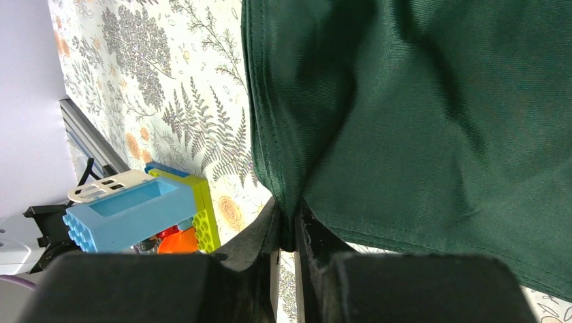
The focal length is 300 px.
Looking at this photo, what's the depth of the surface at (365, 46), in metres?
The depth is 0.148 metres.

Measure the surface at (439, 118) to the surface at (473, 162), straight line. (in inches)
The distance is about 1.0 inches.

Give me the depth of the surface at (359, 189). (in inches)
6.3 inches or so.

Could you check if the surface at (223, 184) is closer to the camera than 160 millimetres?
No.

